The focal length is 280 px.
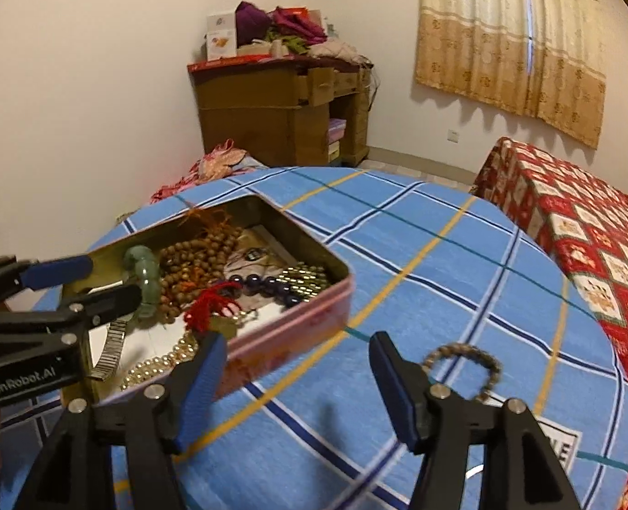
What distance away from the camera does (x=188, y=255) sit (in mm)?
214

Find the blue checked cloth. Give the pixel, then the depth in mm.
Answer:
(395, 236), 280 mm

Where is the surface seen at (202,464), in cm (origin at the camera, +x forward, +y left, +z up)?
(11.3, 5.9, -11.6)

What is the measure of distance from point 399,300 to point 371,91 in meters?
2.09

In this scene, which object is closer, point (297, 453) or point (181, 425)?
point (181, 425)

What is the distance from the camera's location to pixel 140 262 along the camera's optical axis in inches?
7.06

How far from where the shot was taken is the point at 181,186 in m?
1.18

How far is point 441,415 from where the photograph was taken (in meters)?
0.06

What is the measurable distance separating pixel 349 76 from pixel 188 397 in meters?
1.78

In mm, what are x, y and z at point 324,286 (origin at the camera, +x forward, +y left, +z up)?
(206, -8, -23)

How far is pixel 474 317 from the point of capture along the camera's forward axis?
7.66 inches

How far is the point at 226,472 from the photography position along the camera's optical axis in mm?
112

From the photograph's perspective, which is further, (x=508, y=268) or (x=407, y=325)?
(x=508, y=268)

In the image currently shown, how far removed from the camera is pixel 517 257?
248mm

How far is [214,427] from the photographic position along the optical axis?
0.13 metres

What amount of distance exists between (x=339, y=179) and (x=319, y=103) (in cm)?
89.0

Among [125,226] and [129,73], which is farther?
[129,73]

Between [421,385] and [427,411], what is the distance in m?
0.01
